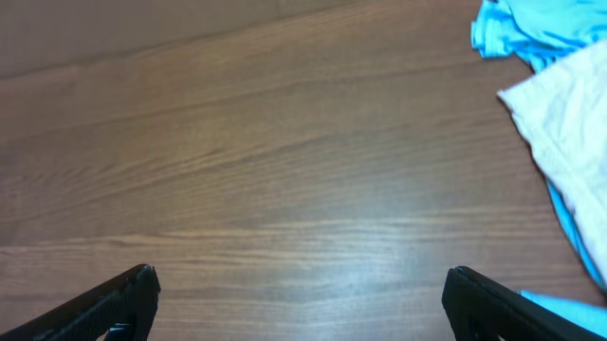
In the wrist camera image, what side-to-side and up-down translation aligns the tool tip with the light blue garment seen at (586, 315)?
0.251 meters to the right, 0.159 meters down.
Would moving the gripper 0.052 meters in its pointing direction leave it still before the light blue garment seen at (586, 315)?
Yep.
